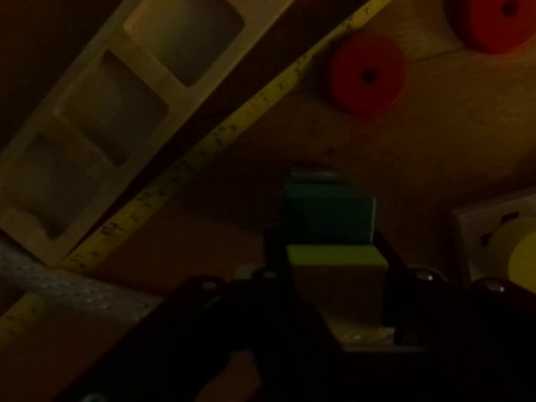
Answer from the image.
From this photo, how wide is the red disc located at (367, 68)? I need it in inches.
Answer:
The red disc located at (367, 68): about 1.4 inches.
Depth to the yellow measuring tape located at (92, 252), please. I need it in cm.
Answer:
Depth: 21.7 centimeters.
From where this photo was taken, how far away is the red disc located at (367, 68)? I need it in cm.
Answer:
19.0 centimeters or so.
